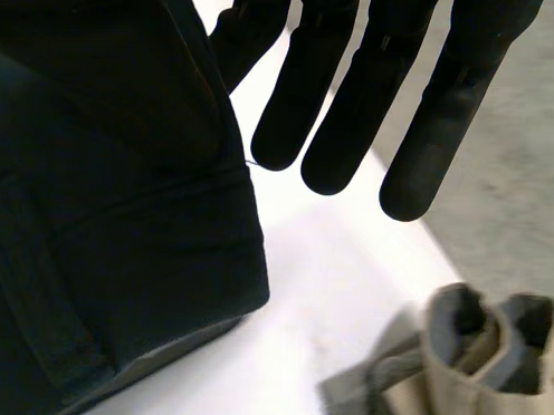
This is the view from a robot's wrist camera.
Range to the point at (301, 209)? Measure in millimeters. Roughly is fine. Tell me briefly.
Maybe 437 millimetres.
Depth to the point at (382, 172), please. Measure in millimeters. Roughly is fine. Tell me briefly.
Somewhere near 670 millimetres.
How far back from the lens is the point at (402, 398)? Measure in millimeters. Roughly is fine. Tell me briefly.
Roughly 287 millimetres.
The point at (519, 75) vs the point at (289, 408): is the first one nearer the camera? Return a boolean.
False
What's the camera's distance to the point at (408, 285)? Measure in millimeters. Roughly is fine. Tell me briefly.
Roughly 519 millimetres.
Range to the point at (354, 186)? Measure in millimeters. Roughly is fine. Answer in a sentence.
The depth is 564 millimetres.
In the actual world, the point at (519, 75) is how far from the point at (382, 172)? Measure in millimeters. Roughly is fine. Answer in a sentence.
The distance is about 219 millimetres.
